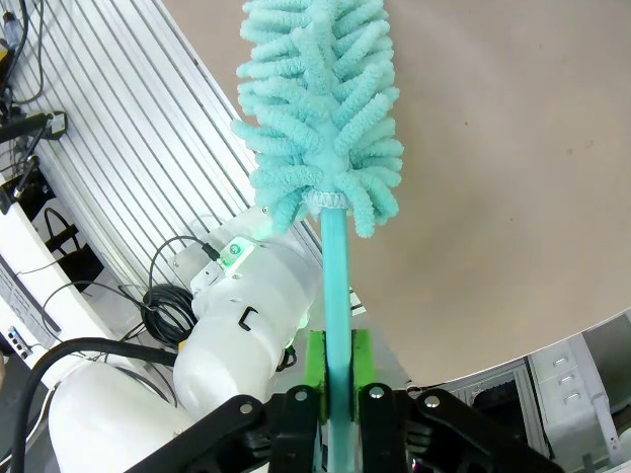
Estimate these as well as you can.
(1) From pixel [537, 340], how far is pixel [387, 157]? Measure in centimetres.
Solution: 37.7 cm.
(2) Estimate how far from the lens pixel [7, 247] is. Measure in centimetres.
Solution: 57.7 cm.
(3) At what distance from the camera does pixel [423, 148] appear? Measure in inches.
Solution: 12.2 in.
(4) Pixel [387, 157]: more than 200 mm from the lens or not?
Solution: No.
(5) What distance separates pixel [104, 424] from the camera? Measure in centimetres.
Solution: 24.0 cm.
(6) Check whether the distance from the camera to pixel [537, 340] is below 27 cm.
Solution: No.
